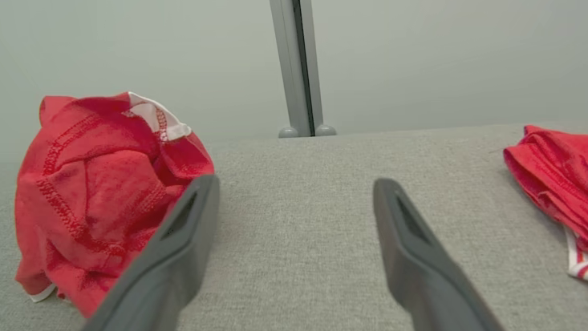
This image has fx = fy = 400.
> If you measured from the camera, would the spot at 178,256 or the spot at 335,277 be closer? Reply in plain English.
Depth-wise, of the spot at 178,256 and the spot at 335,277, the nearer is the spot at 178,256.
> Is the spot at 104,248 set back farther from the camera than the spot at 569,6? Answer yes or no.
no
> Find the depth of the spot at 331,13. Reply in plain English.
In camera coordinates, the spot at 331,13 has a depth of 0.627 m.
